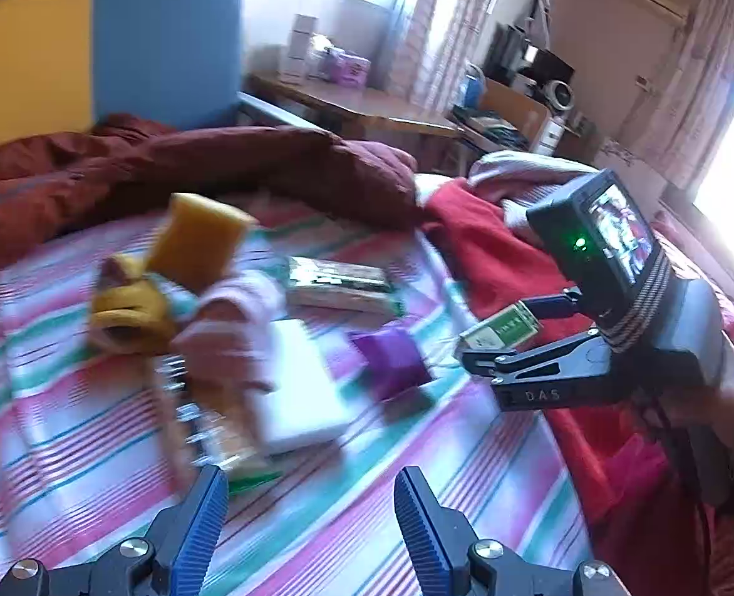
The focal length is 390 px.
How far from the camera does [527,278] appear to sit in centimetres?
38.5

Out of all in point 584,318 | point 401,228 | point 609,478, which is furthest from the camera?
point 401,228

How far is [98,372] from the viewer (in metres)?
0.205

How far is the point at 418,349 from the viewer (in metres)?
0.286

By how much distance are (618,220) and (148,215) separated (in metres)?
0.405

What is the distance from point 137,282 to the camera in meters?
0.227

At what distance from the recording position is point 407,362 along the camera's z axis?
0.274 meters

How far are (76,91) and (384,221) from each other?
696 mm

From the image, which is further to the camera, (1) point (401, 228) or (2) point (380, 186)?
(1) point (401, 228)

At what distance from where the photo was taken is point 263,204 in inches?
16.59

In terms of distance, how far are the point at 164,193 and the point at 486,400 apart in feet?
1.230

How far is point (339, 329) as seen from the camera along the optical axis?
31.7 centimetres

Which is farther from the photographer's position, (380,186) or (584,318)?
(380,186)

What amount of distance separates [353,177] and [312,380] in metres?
0.247

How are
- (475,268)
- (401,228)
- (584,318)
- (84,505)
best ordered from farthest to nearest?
(401,228) → (475,268) → (584,318) → (84,505)

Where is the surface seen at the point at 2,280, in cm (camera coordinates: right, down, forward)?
(-31.3, -3.6, 22.6)

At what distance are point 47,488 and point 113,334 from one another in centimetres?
10.9

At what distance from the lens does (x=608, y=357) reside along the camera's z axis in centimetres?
16.8

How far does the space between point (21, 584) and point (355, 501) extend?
0.191 m

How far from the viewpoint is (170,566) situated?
56 mm

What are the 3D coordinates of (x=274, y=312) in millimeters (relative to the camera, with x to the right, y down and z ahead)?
(-60, 9, 245)

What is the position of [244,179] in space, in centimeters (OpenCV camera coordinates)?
(-13.4, -14.1, 41.5)

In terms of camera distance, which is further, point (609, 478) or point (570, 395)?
point (609, 478)
